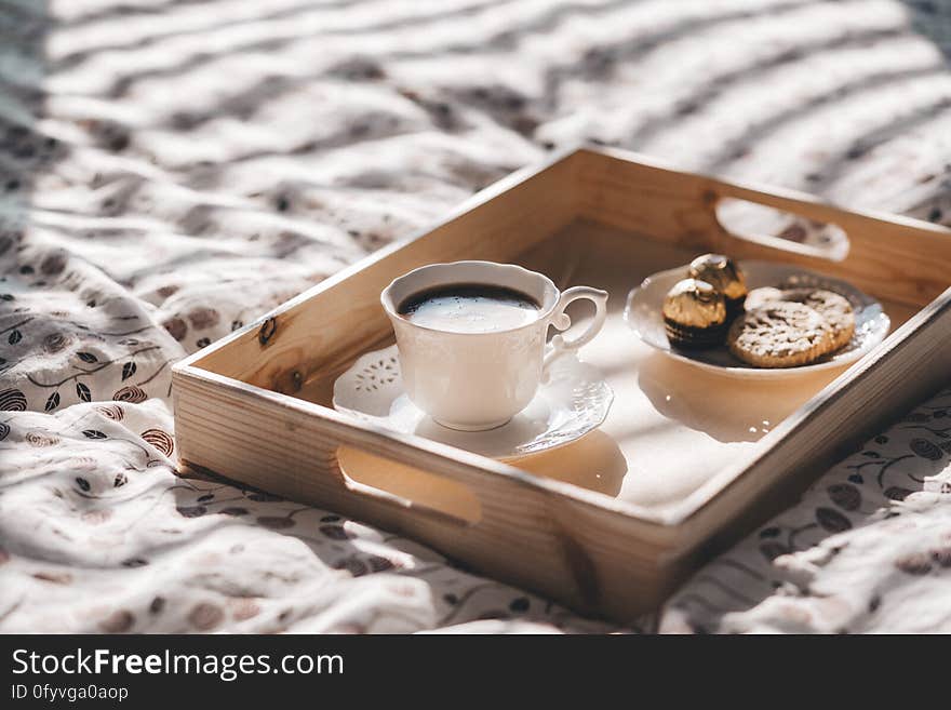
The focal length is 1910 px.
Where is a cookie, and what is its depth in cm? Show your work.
Location: (817, 304)
Edges: (753, 289), (854, 322)
Size in the image = sqrt((854 - 753)**2 + (322 - 289)**2) = 106 px
True size ~ 6.2 cm
Depth = focal length * true size / size in the image = 1910 * 6.2 / 106 = 111.7 cm
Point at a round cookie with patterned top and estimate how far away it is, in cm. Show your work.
Location: (780, 335)
Edges: (727, 337), (832, 334)
Size in the image = sqrt((832 - 727)**2 + (337 - 334)**2) = 105 px
True size ~ 6.0 cm
Depth = focal length * true size / size in the image = 1910 * 6.0 / 105 = 109.1 cm
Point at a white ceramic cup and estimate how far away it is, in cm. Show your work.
Location: (482, 357)
Edges: (402, 372), (605, 305)
Size in the image = sqrt((605 - 402)**2 + (372 - 305)**2) = 214 px
True size ~ 11.2 cm
Depth = focal length * true size / size in the image = 1910 * 11.2 / 214 = 100.0 cm
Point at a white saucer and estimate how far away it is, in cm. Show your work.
Location: (505, 442)
Edges: (334, 397), (606, 414)
Size in the image = sqrt((606 - 334)**2 + (414 - 397)**2) = 273 px
True size ~ 14.7 cm
Depth = focal length * true size / size in the image = 1910 * 14.7 / 273 = 102.8 cm
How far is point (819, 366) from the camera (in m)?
1.06
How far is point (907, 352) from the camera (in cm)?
103.3
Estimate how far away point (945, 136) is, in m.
1.45
